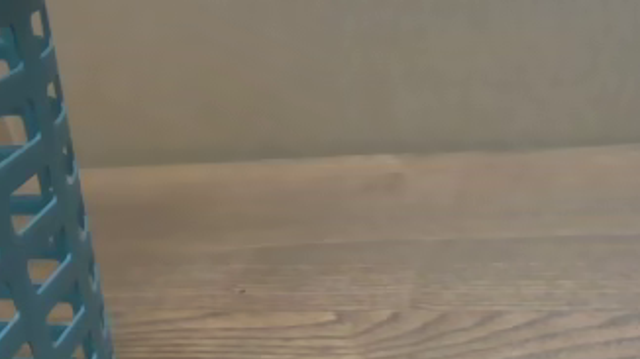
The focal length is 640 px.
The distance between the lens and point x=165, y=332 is 41.0 centimetres.
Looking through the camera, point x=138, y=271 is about 48.6 centimetres away.
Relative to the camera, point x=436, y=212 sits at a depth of 51.3 centimetres.
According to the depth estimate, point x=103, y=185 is 65.1 centimetres from the camera.
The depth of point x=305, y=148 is 65.2 centimetres.
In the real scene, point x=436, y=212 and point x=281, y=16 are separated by 23.7 centimetres, point to point.
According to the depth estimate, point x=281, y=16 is 60.5 centimetres from the camera.
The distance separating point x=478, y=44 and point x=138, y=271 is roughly 35.3 centimetres.
